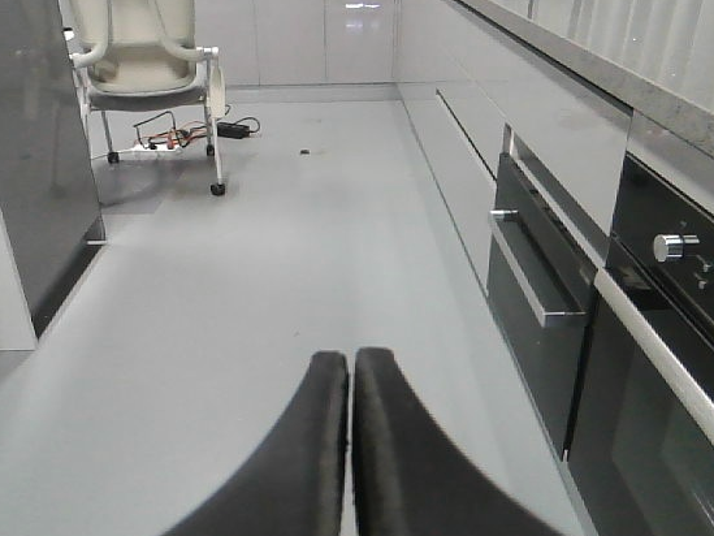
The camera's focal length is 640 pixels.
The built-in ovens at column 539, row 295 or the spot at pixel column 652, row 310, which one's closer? the spot at pixel column 652, row 310
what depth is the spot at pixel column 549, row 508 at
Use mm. 1230 millimetres
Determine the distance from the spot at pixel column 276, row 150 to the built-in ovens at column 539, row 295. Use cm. 209.9 centimetres
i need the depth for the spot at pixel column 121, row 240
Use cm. 223.3 centimetres
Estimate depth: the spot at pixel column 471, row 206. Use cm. 191.9 centimetres
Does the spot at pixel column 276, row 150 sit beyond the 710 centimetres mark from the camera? no
